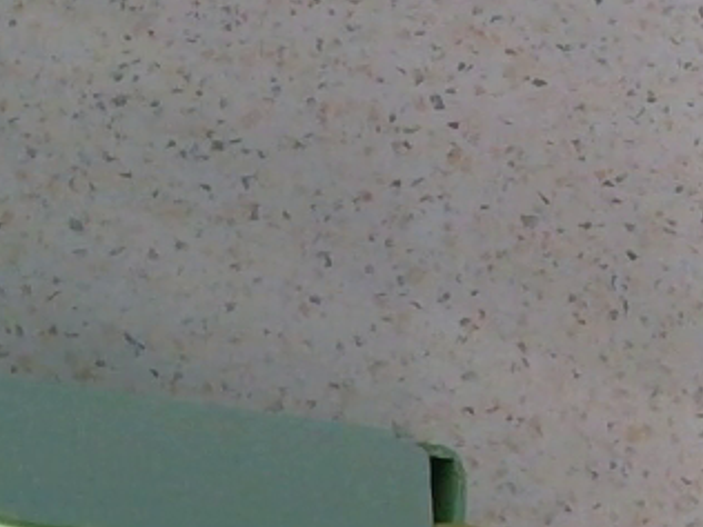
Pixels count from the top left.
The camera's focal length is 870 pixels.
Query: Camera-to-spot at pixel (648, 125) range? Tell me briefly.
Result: Roughly 22.8 cm.
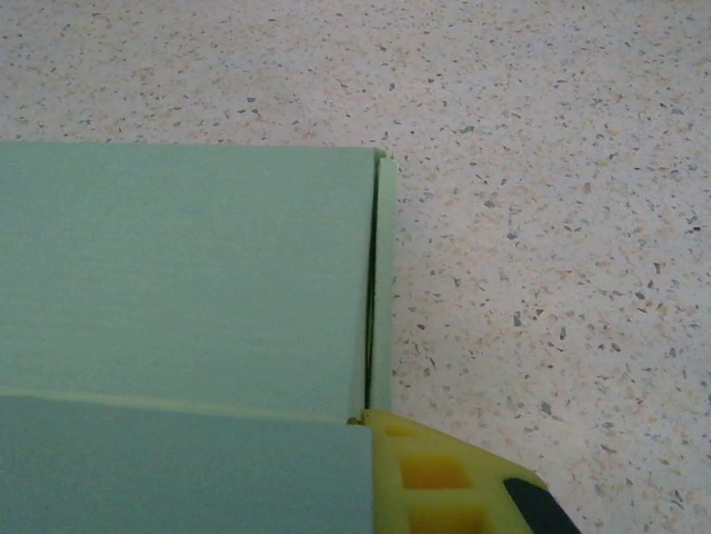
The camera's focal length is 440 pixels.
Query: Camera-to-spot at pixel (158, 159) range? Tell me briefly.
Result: Roughly 15.8 cm.
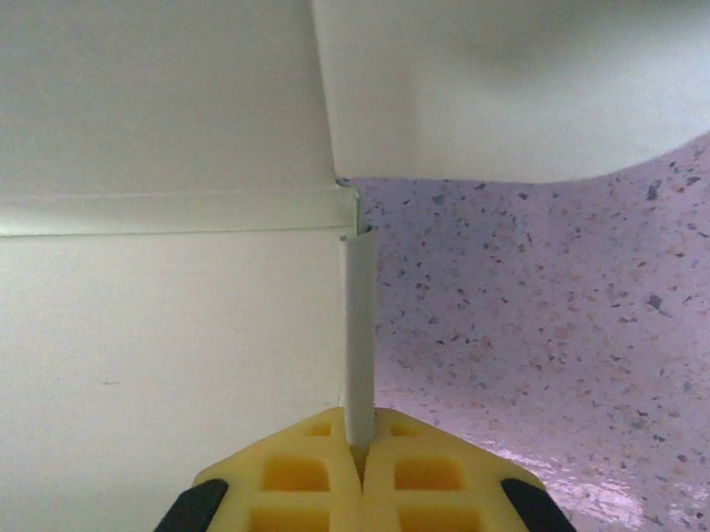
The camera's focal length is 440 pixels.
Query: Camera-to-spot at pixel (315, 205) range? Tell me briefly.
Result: Roughly 10.3 cm.
